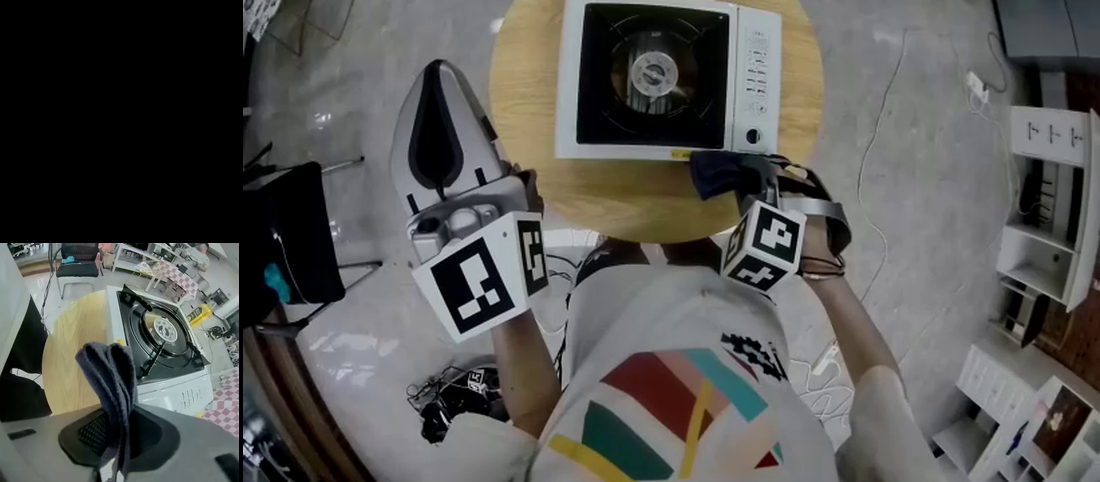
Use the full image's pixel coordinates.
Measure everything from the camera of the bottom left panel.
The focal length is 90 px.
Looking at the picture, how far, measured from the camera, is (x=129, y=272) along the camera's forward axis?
185.4 cm

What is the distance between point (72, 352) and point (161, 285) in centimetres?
319.9

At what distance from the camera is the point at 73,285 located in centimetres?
118.6

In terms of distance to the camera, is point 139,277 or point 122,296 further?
point 139,277

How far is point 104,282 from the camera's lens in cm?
141.0

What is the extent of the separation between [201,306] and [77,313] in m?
0.429

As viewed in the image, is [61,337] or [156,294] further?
[156,294]

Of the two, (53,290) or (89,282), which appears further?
(89,282)

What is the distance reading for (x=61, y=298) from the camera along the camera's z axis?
3.382ft

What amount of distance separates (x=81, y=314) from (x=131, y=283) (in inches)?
86.39

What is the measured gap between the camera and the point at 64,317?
21.9 centimetres

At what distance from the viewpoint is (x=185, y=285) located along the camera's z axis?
44.79 inches

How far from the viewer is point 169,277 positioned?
3.925 feet

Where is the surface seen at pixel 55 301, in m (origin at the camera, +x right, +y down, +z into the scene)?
(-0.908, -0.843, 1.010)

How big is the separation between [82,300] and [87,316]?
7.6cm

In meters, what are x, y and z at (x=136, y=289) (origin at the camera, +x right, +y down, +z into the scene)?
(0.353, -1.555, 1.619)

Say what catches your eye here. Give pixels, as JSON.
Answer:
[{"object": "black office chair", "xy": [76, 254]}, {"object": "stove", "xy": [169, 349]}, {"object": "cloth", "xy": [108, 371]}]

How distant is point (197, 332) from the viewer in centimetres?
185.4
